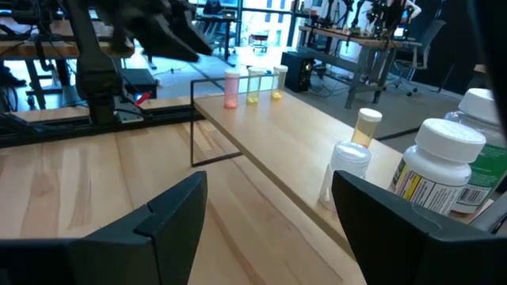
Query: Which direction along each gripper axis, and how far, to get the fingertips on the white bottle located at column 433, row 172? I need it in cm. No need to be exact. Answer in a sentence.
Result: Shift 13 cm to the right, 4 cm down and 8 cm forward.
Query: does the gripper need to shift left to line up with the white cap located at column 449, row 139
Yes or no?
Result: no
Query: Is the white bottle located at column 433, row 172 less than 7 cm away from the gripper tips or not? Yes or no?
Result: no
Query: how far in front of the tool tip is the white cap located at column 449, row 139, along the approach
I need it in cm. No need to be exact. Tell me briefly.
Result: Roughly 8 cm.
